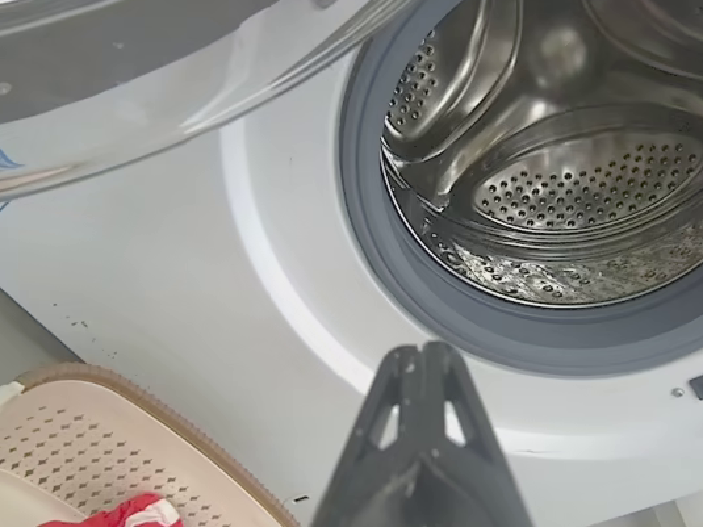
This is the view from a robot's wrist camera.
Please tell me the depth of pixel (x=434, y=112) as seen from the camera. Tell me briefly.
Its depth is about 81.9 centimeters.
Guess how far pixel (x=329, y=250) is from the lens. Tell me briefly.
Its depth is about 51.1 centimeters.
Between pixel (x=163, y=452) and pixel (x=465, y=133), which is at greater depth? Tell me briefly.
Pixel (x=465, y=133), by depth.
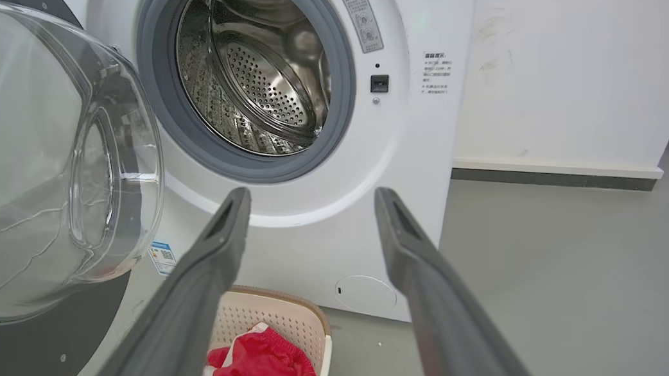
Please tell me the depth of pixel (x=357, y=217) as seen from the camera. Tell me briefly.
Its depth is about 51.2 centimeters.
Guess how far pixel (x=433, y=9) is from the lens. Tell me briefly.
Its depth is about 33.6 centimeters.
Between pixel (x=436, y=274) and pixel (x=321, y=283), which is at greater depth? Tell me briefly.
Pixel (x=321, y=283), by depth.
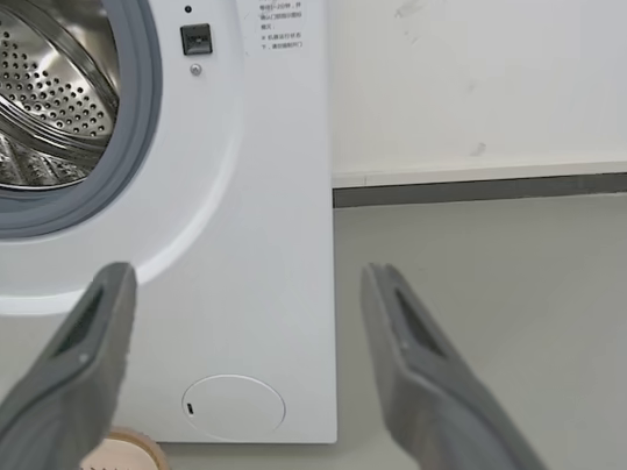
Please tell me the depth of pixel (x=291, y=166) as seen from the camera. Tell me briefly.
Its depth is about 46.9 centimeters.
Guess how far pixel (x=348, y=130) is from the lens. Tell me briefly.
Its depth is about 109.1 centimeters.
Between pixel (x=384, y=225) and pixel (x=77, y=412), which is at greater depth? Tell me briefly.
Pixel (x=384, y=225), by depth.
